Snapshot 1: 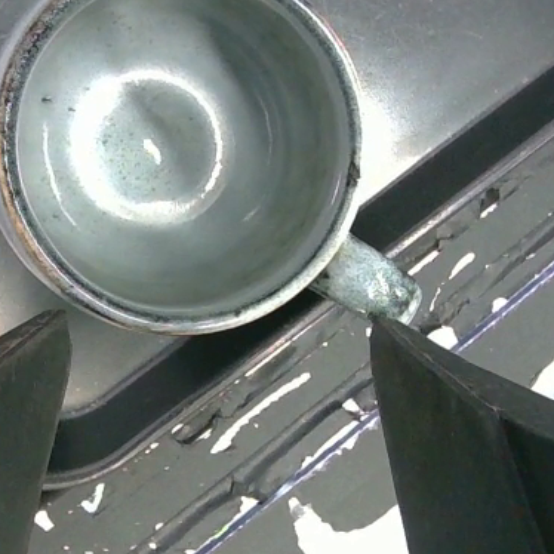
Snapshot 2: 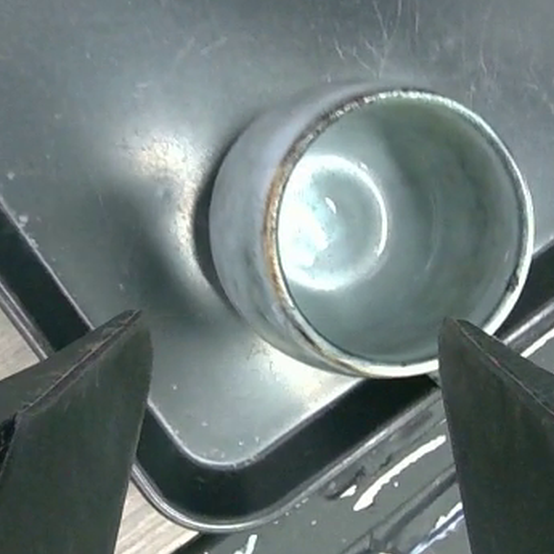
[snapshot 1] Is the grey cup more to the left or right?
Left.
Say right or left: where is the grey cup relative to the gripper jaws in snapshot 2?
Right.
